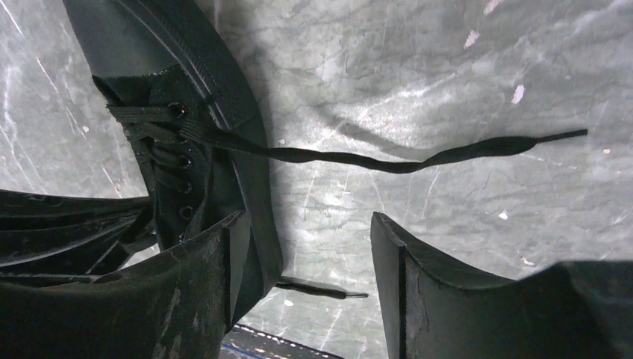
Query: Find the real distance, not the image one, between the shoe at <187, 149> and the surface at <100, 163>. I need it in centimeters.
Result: 18.5
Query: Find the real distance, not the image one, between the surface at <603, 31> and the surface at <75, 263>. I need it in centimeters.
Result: 30.6
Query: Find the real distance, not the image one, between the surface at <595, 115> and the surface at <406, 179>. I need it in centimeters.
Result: 8.8
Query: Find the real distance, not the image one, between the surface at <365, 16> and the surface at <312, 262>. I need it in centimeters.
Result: 18.6
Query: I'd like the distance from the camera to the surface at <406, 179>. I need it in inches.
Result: 7.3
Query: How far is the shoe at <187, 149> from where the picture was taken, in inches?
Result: 7.2
